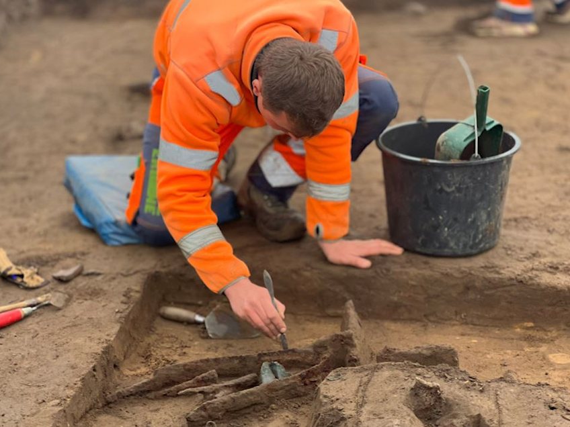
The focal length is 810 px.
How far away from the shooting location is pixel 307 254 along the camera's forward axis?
138 inches

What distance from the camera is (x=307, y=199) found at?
10.9 ft

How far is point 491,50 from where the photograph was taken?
6.46 metres

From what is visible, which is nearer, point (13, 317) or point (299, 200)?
point (13, 317)

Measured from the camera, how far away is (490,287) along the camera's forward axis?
10.7 feet

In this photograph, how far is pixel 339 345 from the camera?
2.85 m

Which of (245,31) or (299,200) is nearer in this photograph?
(245,31)

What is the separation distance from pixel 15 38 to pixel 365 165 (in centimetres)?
434

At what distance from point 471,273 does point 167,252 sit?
1315mm

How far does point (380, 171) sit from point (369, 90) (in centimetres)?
109

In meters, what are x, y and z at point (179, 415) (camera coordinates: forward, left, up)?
(2.74, 0.36, -0.68)

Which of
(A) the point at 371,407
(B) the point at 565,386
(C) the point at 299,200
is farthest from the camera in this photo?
(C) the point at 299,200

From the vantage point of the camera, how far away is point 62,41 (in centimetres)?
729

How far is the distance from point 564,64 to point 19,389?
4.82 meters

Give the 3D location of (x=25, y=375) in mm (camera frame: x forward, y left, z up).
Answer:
(2769, 884, -552)

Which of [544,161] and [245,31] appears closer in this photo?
[245,31]

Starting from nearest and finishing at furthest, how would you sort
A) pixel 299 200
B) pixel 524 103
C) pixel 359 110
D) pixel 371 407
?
1. pixel 371 407
2. pixel 359 110
3. pixel 299 200
4. pixel 524 103

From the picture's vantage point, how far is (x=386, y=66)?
6.21m

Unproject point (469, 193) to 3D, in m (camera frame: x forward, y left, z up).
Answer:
(3.22, -0.73, 0.08)

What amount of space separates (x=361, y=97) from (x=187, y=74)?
2.77 ft

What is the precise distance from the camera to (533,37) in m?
6.83

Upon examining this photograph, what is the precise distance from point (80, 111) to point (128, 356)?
9.48 ft

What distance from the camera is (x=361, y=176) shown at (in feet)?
14.0
